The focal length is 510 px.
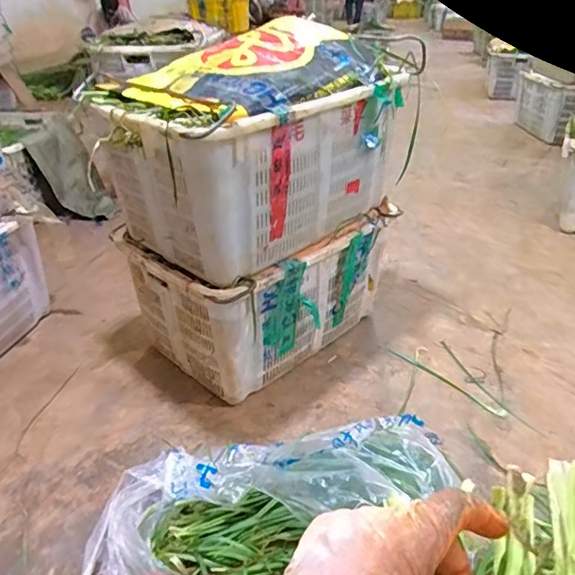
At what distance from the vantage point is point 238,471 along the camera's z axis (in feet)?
3.236

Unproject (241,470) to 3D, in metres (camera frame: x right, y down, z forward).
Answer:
(-0.090, 0.356, 0.990)

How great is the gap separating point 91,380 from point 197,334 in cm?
40.6

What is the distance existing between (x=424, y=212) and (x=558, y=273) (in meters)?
0.682

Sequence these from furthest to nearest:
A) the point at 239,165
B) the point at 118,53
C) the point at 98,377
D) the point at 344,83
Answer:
the point at 118,53 > the point at 98,377 > the point at 344,83 > the point at 239,165

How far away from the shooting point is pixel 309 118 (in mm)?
1037

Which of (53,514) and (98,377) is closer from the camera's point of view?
(53,514)

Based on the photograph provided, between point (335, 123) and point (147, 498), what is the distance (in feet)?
2.833

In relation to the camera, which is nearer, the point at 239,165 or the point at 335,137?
the point at 239,165

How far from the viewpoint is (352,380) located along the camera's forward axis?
54.99 inches

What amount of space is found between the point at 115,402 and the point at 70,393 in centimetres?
12.6

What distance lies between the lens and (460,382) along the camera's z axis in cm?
138.6

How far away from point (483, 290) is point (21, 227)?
59.13 inches

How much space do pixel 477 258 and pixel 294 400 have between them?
3.676 feet

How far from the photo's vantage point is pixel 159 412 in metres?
1.294

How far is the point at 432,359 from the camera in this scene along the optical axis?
147.3 cm

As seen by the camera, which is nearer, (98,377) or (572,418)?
(572,418)

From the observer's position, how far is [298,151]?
3.483 ft

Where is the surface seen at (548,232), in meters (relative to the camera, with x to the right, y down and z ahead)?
(1.171, -0.244, 2.277)

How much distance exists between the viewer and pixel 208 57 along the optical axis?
1131 mm

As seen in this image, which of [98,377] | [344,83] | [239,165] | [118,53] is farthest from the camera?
[118,53]

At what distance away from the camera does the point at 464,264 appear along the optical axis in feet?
6.577

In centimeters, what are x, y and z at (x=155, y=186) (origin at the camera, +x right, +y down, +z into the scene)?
(-27.8, -21.2, 107.2)
